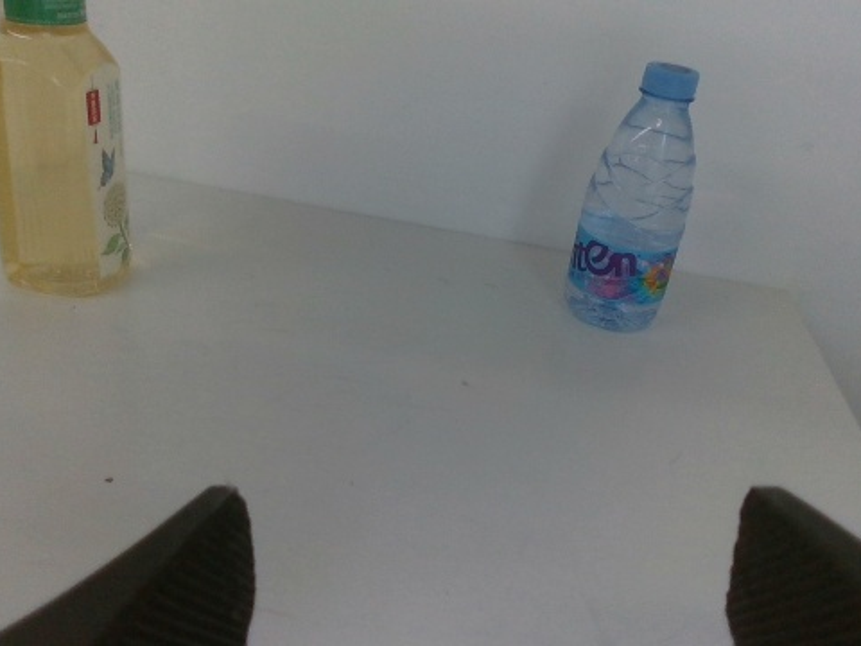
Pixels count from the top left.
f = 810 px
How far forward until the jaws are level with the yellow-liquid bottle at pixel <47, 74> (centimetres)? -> approximately 33.3cm
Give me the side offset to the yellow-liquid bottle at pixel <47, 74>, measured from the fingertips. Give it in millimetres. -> left 216mm
